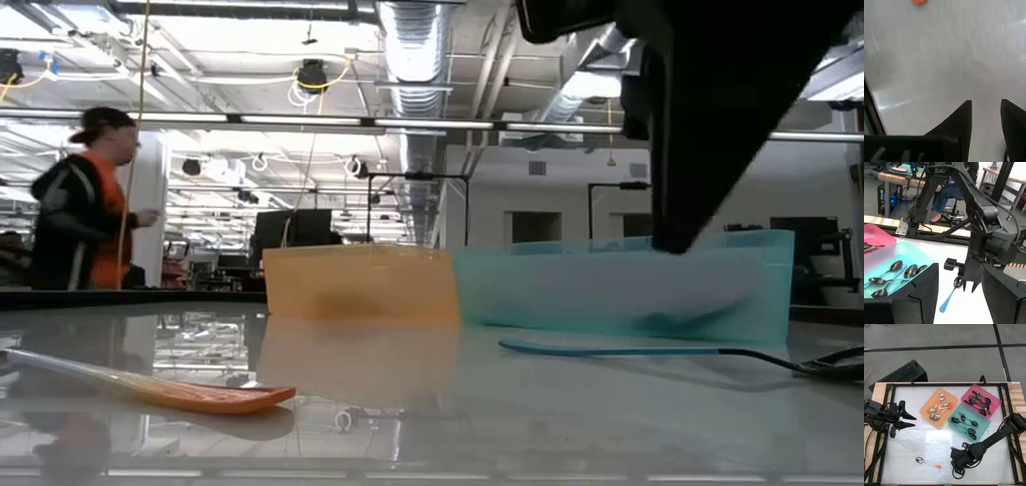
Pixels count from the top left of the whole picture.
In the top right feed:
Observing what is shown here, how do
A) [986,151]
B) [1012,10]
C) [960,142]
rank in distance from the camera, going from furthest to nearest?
[986,151] > [1012,10] > [960,142]

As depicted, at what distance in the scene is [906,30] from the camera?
0.180 m

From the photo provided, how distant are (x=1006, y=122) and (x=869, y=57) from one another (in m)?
0.182

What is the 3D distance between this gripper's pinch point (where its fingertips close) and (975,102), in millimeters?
57

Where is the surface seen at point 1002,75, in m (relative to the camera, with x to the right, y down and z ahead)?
(0.061, -0.007, 0.148)

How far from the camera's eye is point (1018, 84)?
14.4 cm

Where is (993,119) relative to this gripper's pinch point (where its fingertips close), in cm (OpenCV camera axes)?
(2.4, 2.3, 5.1)

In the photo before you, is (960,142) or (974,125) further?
(974,125)

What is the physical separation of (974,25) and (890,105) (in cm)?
14.0

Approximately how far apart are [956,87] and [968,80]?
0.62 inches

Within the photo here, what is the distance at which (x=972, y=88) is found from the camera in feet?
0.528

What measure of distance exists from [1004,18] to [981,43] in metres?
0.034

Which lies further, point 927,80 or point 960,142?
point 927,80

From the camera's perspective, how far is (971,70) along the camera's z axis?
0.159 metres

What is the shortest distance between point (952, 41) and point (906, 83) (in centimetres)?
7.6

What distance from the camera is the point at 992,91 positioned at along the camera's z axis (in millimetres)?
154

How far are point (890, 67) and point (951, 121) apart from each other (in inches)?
5.64

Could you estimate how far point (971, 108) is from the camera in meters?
0.091

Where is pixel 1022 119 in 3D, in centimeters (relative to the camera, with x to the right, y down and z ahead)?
(3.8, 1.9, 6.8)

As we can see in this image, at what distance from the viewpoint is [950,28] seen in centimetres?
16.2

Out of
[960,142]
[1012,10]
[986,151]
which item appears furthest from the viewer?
[986,151]

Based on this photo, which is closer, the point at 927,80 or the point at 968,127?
the point at 968,127

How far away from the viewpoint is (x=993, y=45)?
148 millimetres

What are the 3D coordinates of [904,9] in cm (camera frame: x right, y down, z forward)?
(-4.5, -8.2, 17.8)

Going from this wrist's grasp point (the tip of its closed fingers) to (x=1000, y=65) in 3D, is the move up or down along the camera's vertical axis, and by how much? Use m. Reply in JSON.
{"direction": "up", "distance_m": 0.036}

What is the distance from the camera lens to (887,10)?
0.608 feet

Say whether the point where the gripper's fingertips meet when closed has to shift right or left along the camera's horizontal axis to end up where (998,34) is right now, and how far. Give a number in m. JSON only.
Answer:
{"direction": "right", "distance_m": 0.026}
